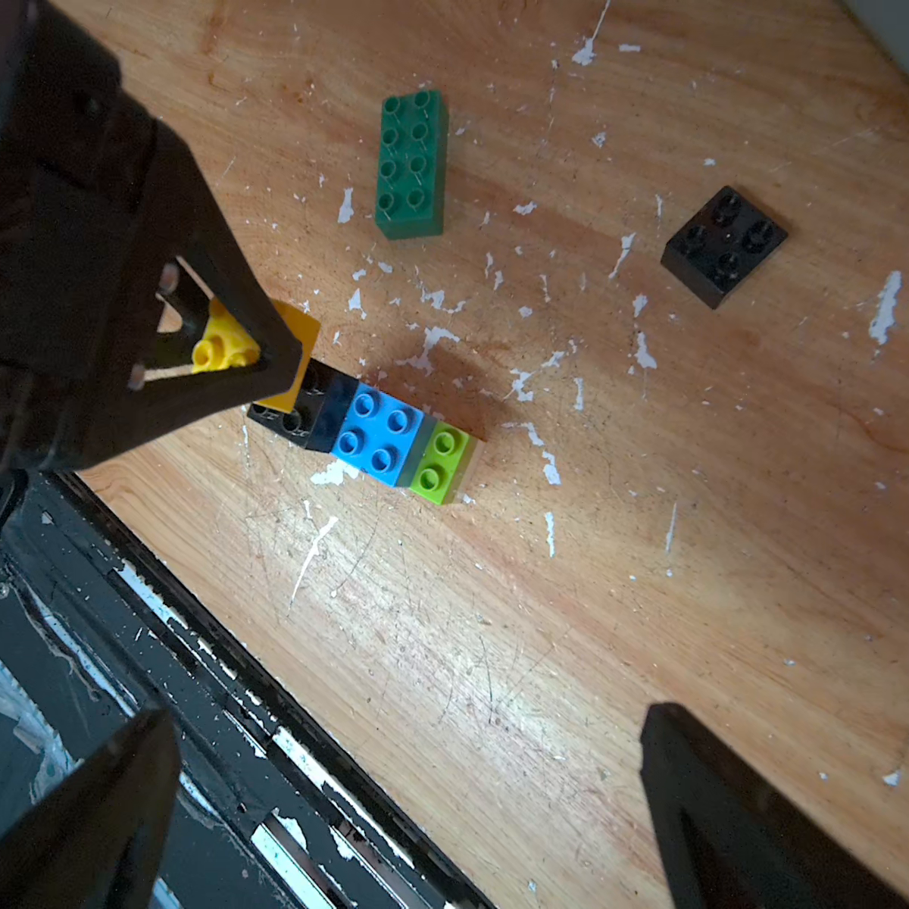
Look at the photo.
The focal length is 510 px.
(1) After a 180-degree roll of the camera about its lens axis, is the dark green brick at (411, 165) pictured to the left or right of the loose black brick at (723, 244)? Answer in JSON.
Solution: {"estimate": "right"}
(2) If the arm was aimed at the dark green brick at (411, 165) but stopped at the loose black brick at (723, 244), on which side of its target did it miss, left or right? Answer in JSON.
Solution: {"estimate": "right"}
